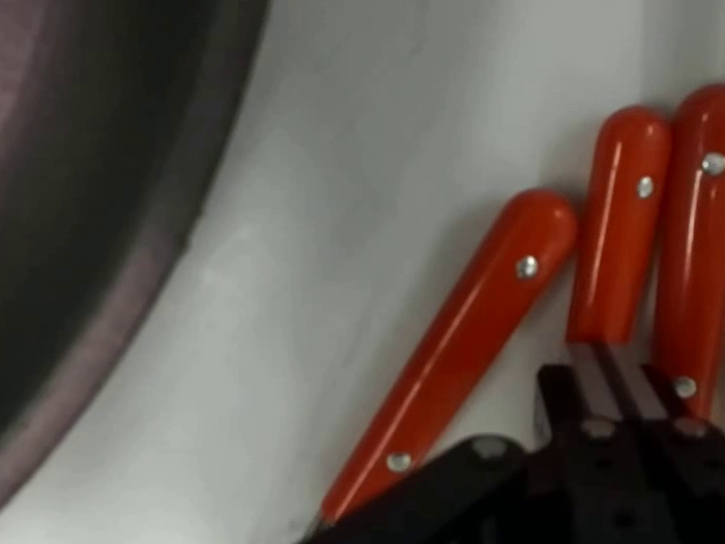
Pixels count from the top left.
**Question:** I'd like the distance from the camera to the spot at pixel column 647, row 350.
**Answer:** About 171 millimeters

**Question:** Find the distance between the spot at pixel column 347, row 543 and the camera.
**Answer:** About 97 millimeters

**Question:** How far back from the lens is the spot at pixel column 240, row 140?
**Answer:** About 160 millimeters

**Question:** What's the camera's distance to the spot at pixel column 411, row 461?
**Answer:** About 166 millimeters

**Question:** Which object, the spot at pixel column 566, row 221 or the spot at pixel column 641, row 510, has more distance to the camera?
**Answer:** The spot at pixel column 566, row 221

